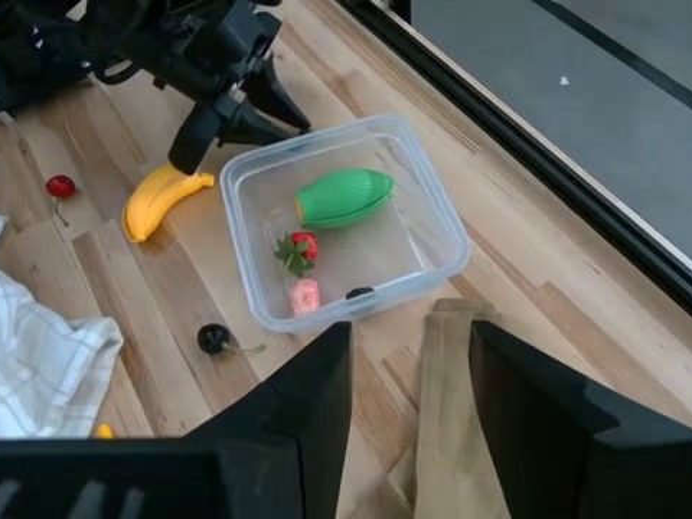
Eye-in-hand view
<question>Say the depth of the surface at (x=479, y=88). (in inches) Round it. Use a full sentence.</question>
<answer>The surface at (x=479, y=88) has a depth from the camera of 19 inches.</answer>
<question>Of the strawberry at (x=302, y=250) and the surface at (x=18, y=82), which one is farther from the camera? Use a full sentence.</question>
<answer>Given the surface at (x=18, y=82) and the strawberry at (x=302, y=250), the farther one from the lens is the surface at (x=18, y=82).</answer>
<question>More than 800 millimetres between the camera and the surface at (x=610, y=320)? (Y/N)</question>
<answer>N</answer>
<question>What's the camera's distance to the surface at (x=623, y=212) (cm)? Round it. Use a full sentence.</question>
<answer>The surface at (x=623, y=212) lies at roughly 41 centimetres from the camera.</answer>
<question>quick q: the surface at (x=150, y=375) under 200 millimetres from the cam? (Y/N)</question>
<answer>N</answer>
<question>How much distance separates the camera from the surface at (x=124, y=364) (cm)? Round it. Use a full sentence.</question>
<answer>Looking through the camera, the surface at (x=124, y=364) is about 40 centimetres away.</answer>
